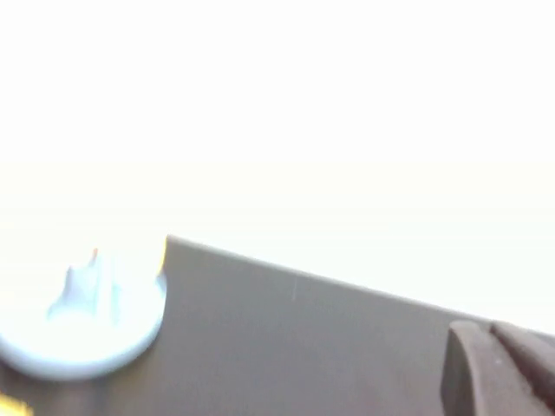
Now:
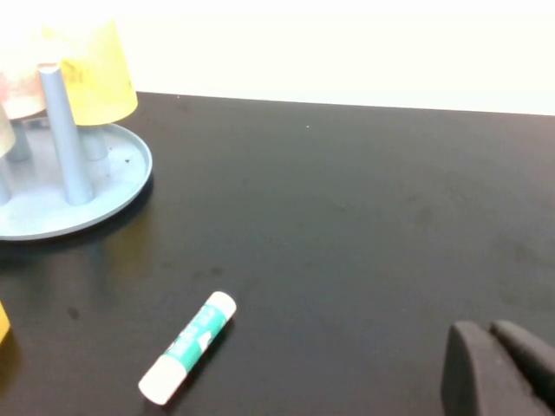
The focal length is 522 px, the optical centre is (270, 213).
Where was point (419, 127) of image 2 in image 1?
[391, 304]
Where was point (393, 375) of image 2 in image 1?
out of view
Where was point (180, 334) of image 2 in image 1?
out of view
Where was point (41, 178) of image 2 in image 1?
[82, 296]
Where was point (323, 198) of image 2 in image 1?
[299, 357]
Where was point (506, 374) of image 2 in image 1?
on the gripper
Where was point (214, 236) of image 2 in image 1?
[207, 375]
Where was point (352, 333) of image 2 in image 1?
out of view
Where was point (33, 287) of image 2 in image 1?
[61, 395]
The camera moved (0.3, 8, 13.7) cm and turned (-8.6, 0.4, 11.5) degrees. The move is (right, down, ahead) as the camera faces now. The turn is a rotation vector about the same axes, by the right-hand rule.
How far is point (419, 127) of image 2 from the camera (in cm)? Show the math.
Same point in image 1: (391, 304)
Lens distortion: small
With the camera's turn undone = (391, 304) rotated by (8.6, -0.4, -11.5) degrees = (394, 200)
Shift in y = 200 - 127 = 73 px
Pixels from centre = 200 - 213 = -13 px
Depth = (focal length × move down - pixels from centre × move ahead) / shift = (522 × 8 - (-13) × 13.7) / 73 = (4176 - (-178.1)) / 73 = 4354.1 / 73 = 59.6 cm
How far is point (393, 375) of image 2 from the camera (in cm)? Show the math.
Same point in image 1: out of view, so can't triangulate
Depth ≈ 35.0 cm
